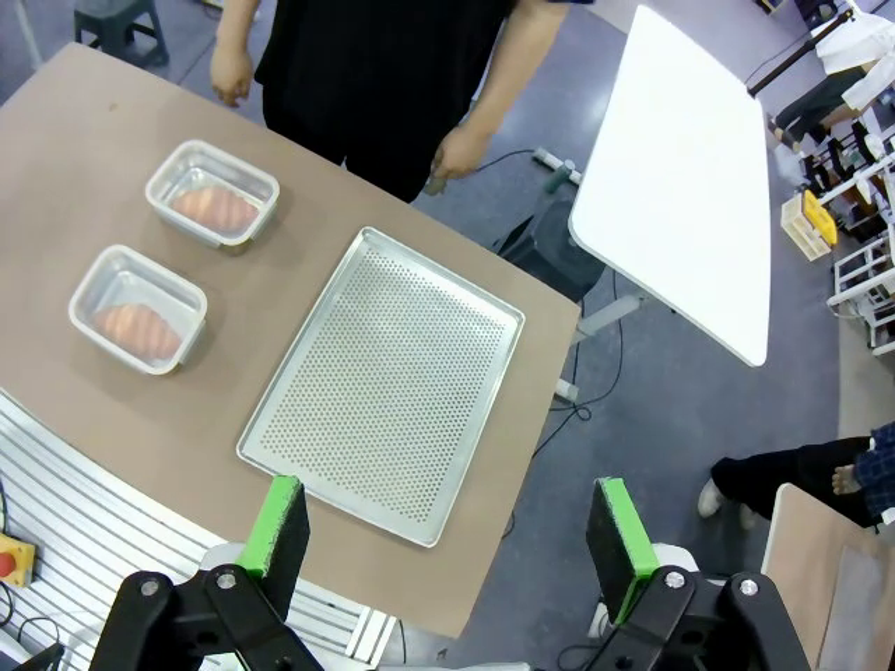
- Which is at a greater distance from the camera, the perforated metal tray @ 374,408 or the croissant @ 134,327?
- the perforated metal tray
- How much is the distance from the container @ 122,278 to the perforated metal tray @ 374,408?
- around 42.7 cm
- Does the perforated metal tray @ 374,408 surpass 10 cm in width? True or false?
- true
